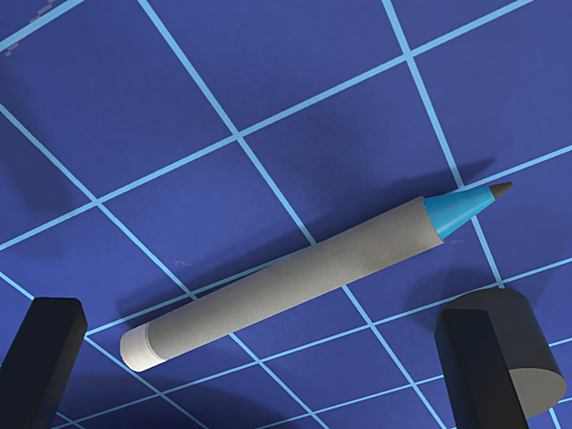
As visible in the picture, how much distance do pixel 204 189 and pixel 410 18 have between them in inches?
2.31

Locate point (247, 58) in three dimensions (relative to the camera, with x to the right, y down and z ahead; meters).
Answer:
(-0.008, -0.031, 0.108)

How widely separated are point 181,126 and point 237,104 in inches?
0.52

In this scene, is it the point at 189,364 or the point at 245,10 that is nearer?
the point at 245,10

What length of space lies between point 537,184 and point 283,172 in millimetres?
61

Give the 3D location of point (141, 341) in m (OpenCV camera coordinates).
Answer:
(-0.040, 0.036, 0.154)

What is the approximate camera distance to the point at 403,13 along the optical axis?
0.337 ft

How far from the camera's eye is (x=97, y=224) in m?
0.14

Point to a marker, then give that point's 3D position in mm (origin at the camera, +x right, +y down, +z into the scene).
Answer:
(307, 274), at (5, 15, 135)

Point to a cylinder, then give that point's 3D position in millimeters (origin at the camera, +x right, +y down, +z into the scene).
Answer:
[519,346], at (60, 34, 142)

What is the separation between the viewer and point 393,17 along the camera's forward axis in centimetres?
10.3

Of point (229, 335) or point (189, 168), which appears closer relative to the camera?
point (189, 168)

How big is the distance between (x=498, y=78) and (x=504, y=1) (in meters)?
0.02

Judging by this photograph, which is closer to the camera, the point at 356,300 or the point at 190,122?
the point at 190,122

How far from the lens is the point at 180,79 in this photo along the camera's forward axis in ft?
0.36

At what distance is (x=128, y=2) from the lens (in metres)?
0.10

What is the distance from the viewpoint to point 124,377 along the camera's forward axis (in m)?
0.18

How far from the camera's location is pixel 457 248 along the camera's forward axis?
146 mm

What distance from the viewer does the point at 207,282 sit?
0.499 ft
